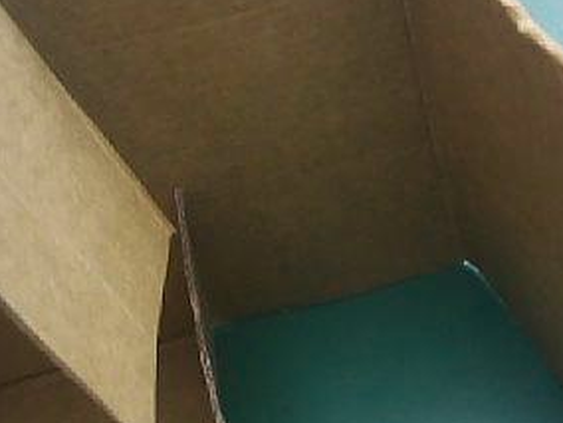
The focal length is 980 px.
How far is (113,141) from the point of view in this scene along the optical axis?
331 mm

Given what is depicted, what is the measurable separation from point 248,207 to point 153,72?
0.066m

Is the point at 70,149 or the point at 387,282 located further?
the point at 387,282

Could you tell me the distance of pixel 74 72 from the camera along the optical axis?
312mm

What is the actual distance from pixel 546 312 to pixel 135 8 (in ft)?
0.538

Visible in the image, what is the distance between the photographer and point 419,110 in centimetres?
33.4

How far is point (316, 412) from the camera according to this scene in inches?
14.20

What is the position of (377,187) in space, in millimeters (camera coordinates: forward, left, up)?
(355, -35, 9)

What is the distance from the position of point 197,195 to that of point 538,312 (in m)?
0.127

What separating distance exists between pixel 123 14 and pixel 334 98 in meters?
0.072

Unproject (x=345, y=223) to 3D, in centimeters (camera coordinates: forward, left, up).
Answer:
(36.5, -2.4, -0.4)

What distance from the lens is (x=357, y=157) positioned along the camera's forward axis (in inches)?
13.57

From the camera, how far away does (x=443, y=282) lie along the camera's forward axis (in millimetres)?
380

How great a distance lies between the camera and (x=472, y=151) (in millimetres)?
318

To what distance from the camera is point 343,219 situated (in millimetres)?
364

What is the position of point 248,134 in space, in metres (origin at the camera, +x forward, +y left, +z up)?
(0.334, 0.011, 0.026)

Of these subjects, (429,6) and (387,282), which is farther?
(387,282)

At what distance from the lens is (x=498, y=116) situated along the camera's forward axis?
0.286 meters

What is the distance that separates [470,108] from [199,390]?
0.150 metres

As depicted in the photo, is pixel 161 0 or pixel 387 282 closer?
pixel 161 0

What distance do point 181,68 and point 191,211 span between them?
2.41 inches
